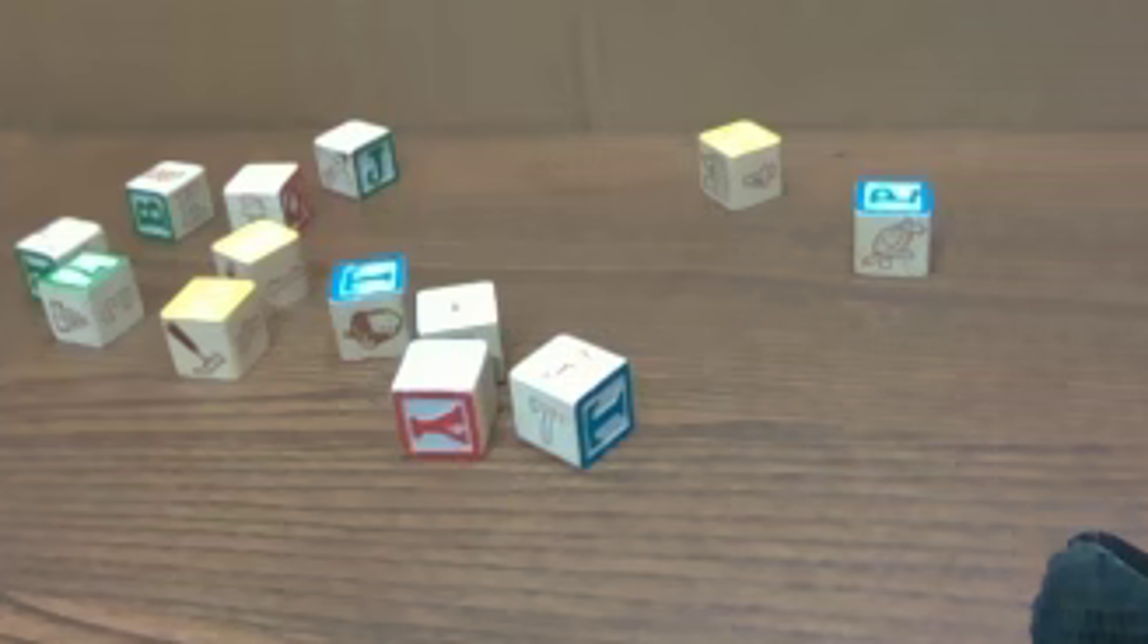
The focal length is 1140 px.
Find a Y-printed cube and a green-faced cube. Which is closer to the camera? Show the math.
Y-printed cube: at (572, 379), depth ≈ 38.4 cm
Green-faced cube: at (355, 152), depth ≈ 59.7 cm
Comparison: 38.4 < 59.7
Closer: Y-printed cube
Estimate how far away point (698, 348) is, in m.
0.444
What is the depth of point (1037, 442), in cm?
37.0
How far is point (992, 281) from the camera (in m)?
0.459
